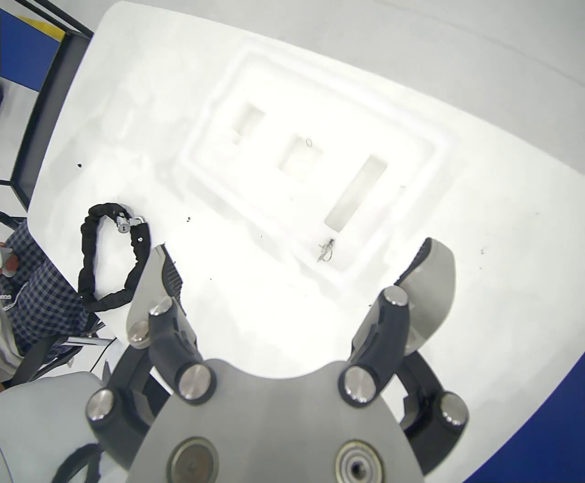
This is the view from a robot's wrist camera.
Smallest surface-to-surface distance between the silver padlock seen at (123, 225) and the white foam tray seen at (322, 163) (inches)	6.0
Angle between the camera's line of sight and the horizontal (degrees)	74
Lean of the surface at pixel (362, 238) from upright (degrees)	85
